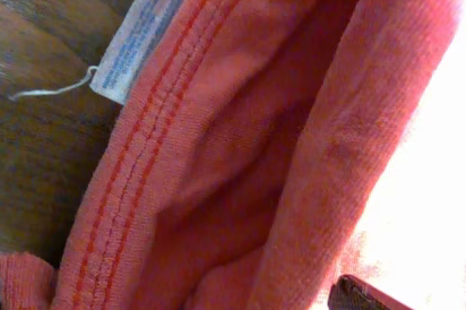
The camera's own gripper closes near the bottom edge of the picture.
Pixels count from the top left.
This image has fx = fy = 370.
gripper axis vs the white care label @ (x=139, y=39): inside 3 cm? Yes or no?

no

